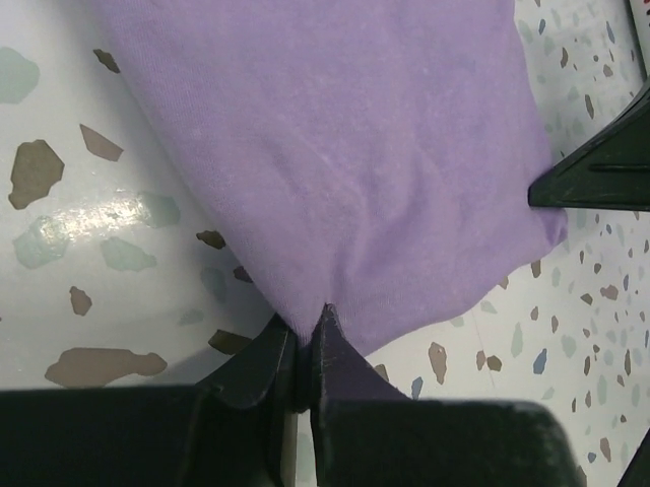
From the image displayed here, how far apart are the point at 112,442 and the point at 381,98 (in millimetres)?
175

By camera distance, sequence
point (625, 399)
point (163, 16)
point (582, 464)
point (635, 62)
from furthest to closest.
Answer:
point (635, 62) > point (625, 399) > point (582, 464) > point (163, 16)

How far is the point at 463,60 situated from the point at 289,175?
0.134 metres

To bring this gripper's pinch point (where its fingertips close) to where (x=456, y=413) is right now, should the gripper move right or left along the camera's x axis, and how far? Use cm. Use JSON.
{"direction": "right", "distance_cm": 1.9}

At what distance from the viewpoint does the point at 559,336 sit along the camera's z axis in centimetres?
26.0

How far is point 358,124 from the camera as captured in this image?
171 millimetres

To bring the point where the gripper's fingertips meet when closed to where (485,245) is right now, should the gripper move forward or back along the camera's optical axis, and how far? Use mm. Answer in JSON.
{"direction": "forward", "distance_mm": 65}

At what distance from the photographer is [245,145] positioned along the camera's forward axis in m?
0.139

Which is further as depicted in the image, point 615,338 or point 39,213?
point 615,338

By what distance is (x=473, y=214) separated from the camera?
0.690 ft

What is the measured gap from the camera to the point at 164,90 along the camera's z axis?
12.6 centimetres

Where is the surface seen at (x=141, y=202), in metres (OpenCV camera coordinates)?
(-0.061, -0.014, 0.127)

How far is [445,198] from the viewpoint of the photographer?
0.196 meters

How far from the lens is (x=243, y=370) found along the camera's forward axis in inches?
3.31

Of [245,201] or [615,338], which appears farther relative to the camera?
[615,338]

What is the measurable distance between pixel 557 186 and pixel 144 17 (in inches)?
9.02

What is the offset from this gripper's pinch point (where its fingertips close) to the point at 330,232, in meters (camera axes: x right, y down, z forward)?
(0.008, -0.030, 0.008)

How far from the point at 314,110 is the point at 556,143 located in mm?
212

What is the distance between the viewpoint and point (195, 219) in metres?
0.136

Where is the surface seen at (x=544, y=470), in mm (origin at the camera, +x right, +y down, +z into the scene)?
(16, 17, 30)

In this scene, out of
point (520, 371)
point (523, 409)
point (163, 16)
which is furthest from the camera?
point (520, 371)

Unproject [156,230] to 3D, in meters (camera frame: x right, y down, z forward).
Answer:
(-0.057, -0.005, 0.129)

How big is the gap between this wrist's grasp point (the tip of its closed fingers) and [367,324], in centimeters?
2.6

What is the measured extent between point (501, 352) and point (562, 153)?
0.162 m

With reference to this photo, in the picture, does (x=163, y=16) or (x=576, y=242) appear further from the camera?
(x=576, y=242)

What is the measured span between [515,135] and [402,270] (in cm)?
13.0

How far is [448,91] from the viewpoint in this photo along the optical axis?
0.208 meters
